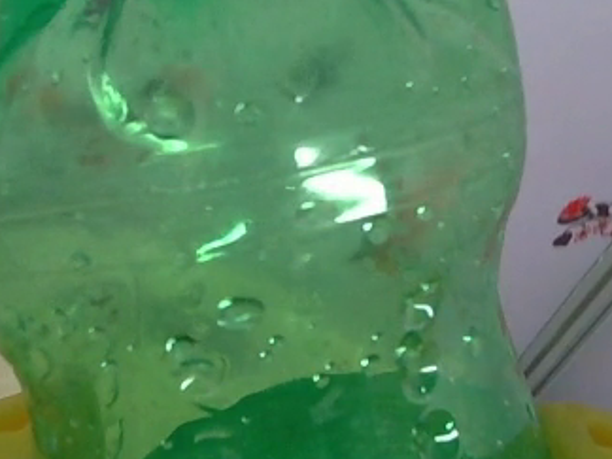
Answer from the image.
For the point at (174, 306) and the point at (595, 369), which is farther from the camera? Answer: The point at (595, 369).
Camera distance of the point at (465, 68)? Roughly is fine. Answer: 75 millimeters.
Estimate depth: the point at (609, 299). Roughly is fine. Answer: 740 millimeters.
please estimate depth for the point at (106, 431)
Roughly is fine. Answer: 68 millimeters.
What is the direct line distance between the point at (386, 87) and the point at (106, 431)? Roughly is fine. Answer: 40 millimeters.
Is the point at (386, 87) out past 40 millimeters from the camera? Answer: Yes.
Find the depth of the point at (371, 220). Roughly is fine. Answer: 69 millimeters.
